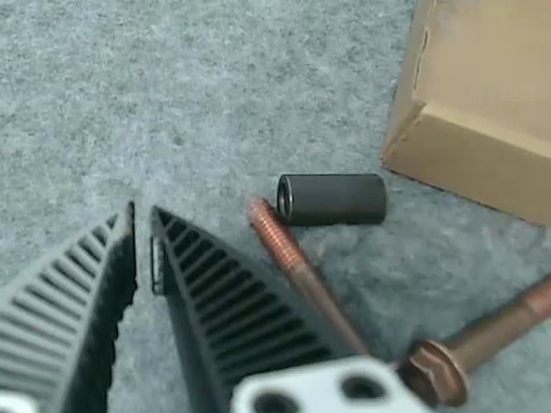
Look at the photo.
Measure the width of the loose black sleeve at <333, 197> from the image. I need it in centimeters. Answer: That'd be about 1.7 cm.
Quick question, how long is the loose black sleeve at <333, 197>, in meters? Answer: I'd guess 0.036 m.
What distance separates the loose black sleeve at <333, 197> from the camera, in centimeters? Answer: It's about 18.7 cm away.
